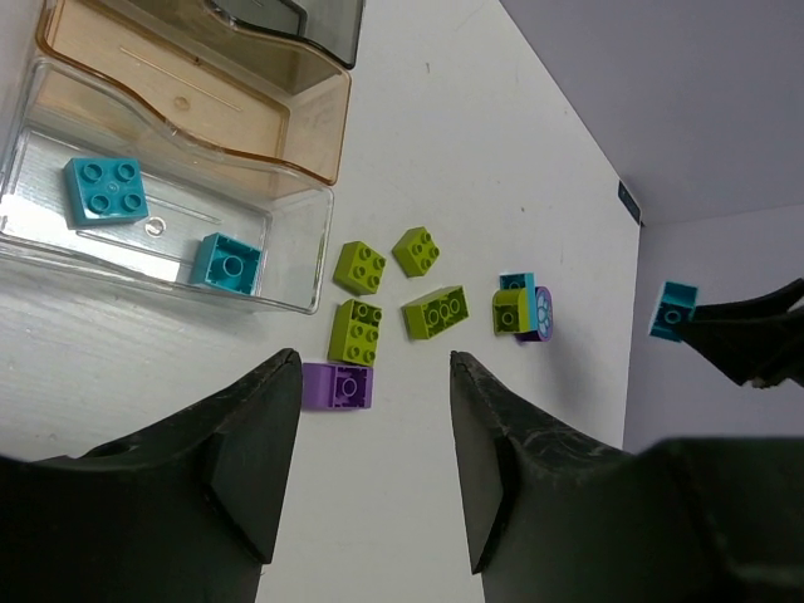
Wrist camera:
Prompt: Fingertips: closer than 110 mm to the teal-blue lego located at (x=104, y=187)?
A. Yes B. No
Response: B

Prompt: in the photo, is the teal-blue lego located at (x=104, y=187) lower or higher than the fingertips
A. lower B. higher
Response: B

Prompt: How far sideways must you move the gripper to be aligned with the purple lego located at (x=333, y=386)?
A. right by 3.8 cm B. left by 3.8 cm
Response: B

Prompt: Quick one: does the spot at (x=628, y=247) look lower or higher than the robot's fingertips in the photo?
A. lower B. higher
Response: B

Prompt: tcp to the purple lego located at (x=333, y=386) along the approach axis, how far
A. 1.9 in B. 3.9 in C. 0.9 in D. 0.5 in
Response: B

